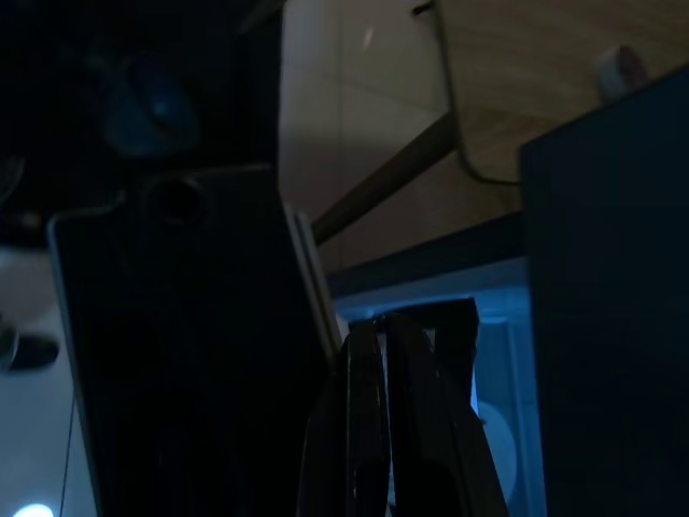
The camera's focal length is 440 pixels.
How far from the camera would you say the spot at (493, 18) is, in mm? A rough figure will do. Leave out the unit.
402
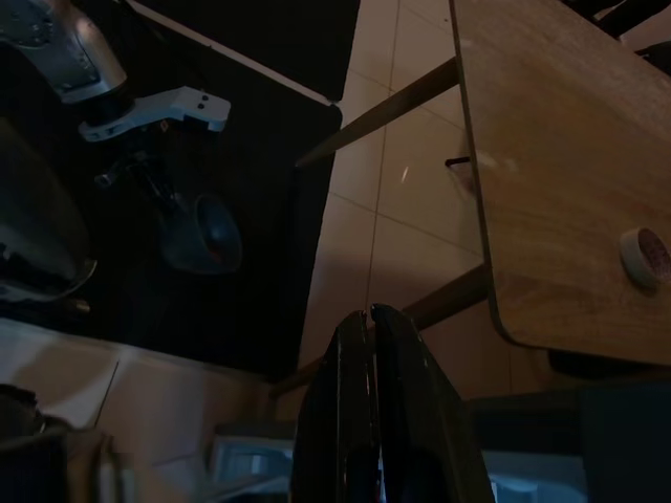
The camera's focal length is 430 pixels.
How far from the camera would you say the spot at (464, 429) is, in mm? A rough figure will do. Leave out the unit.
70
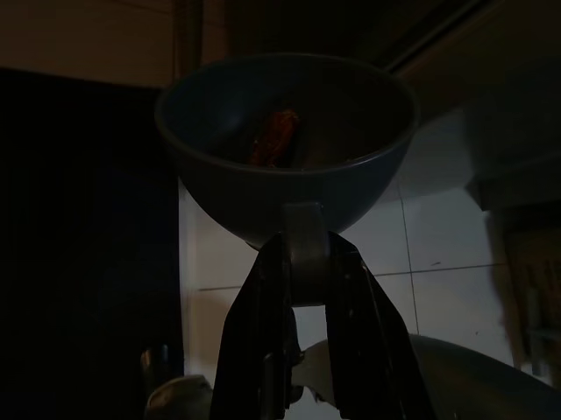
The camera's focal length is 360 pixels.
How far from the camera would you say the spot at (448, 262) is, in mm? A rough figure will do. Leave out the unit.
923
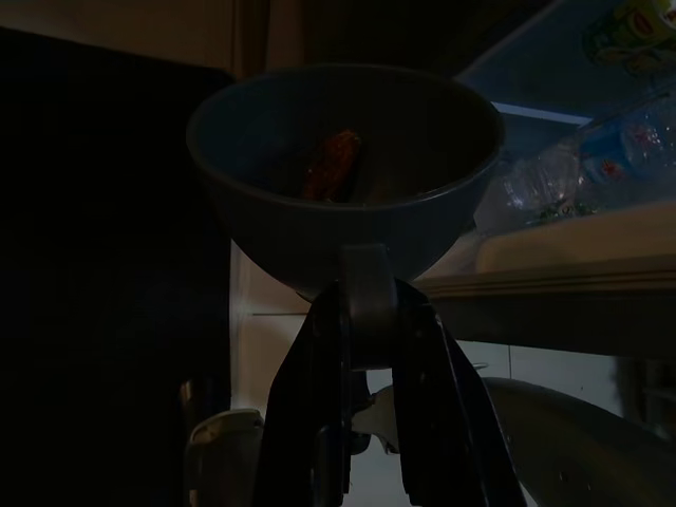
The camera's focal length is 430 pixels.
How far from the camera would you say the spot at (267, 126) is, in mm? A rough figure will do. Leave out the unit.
194
